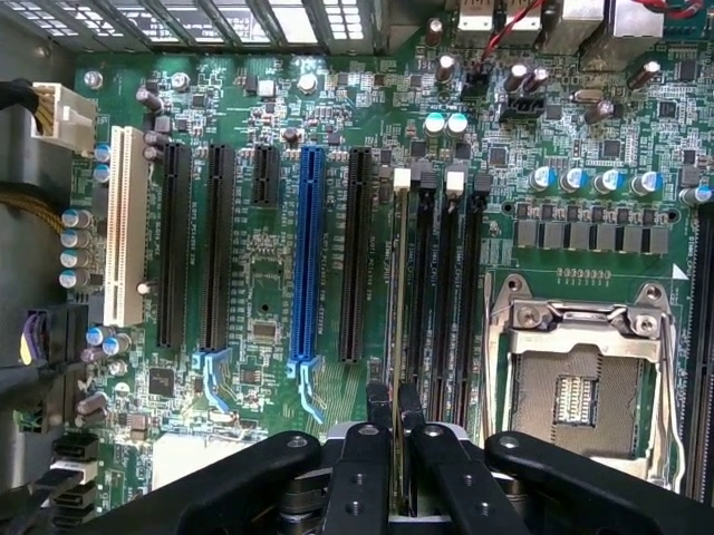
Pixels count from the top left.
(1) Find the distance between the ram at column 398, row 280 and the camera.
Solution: That's 7 in.
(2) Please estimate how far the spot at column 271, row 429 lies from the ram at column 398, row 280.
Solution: approx 3 in
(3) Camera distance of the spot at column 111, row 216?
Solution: Roughly 7 in.
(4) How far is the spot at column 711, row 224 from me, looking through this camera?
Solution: Maybe 7 in.
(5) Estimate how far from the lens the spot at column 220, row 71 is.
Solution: Close to 8 in.
